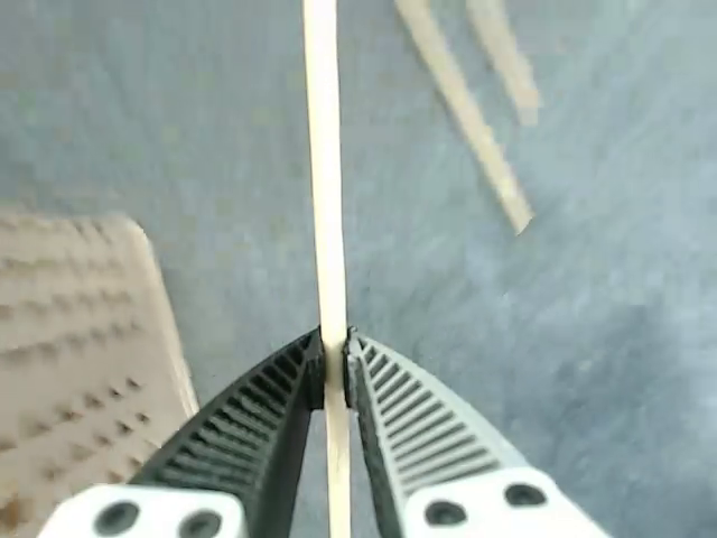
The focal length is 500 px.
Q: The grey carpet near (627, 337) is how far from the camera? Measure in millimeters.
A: 239
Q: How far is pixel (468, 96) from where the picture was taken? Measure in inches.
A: 9.0
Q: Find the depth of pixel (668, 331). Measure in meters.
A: 0.236
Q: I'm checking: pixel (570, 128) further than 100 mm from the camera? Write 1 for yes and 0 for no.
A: 1
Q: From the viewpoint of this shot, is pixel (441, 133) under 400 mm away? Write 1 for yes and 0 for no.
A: 1
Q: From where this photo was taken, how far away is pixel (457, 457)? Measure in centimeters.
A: 8.4
